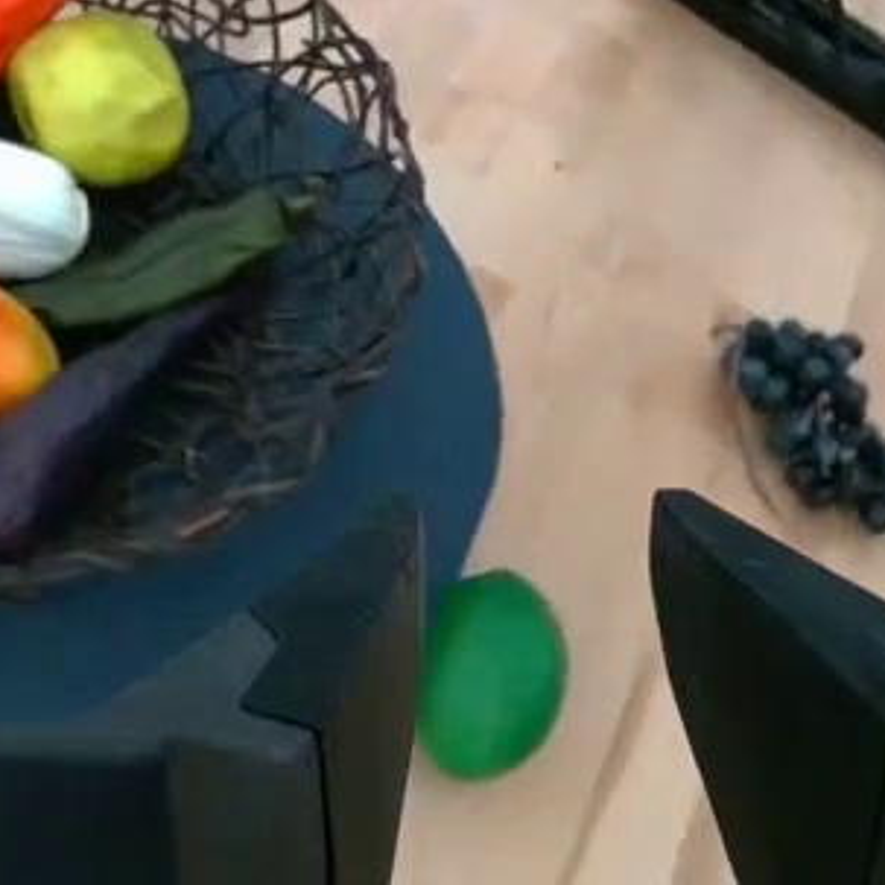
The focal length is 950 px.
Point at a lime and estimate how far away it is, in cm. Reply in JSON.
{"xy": [492, 684], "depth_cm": 35.7}
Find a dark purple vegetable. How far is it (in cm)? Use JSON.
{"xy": [33, 462], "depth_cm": 32.8}
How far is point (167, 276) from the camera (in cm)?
40.4
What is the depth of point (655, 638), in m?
0.45
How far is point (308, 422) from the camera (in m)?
0.34
